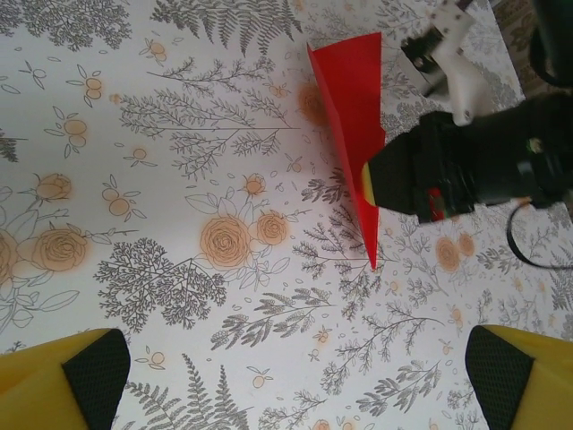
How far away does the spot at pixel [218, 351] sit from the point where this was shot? ~24.2 cm.
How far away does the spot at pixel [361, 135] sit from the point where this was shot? ~33.0 cm.
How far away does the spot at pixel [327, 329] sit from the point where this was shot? ~29.0 cm.
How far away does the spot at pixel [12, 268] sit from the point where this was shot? ~19.7 cm.
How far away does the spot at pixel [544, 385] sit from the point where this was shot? ~6.6 cm.
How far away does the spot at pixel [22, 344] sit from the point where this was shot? ~19.1 cm.
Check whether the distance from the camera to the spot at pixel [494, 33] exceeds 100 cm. No.
